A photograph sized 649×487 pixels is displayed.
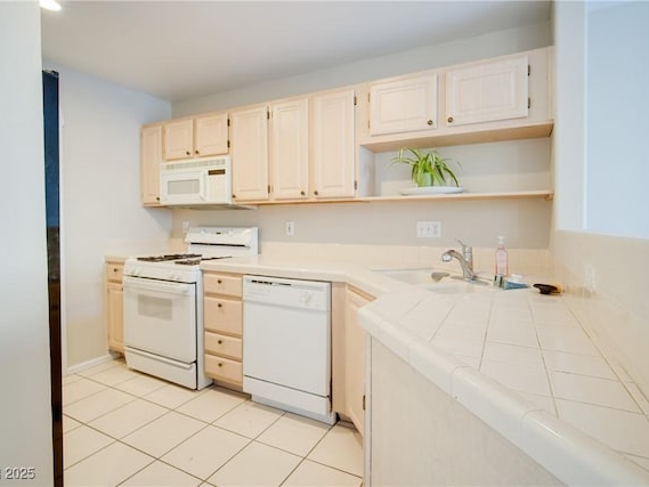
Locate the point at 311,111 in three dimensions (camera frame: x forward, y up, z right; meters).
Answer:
(2.36, 0.94, -0.09)

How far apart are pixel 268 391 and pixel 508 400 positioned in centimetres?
187

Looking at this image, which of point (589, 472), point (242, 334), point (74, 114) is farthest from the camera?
point (74, 114)

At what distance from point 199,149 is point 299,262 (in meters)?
1.39

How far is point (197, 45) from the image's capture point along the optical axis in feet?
7.67

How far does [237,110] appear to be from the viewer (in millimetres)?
2649

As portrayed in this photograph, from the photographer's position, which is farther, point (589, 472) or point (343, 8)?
point (343, 8)

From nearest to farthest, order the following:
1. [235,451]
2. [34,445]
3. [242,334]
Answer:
[34,445] → [235,451] → [242,334]

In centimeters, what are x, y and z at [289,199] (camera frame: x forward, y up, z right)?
(248, 33, -26)

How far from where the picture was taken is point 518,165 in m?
2.06

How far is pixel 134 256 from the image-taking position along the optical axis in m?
2.89

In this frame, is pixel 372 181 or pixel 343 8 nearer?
pixel 343 8

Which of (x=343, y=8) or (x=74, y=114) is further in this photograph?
(x=74, y=114)

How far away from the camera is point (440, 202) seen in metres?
2.26

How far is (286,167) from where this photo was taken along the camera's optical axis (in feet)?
8.13

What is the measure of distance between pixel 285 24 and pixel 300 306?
175cm

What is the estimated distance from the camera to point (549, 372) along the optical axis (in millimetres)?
598

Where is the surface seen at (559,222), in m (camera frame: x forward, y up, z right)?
(1.61, 0.10, 1.17)

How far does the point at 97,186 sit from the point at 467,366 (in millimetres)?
3262

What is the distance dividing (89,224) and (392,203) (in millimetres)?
2506

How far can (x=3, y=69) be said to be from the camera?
2.42ft

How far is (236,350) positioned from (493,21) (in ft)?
8.66

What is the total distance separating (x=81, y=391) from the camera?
240 cm
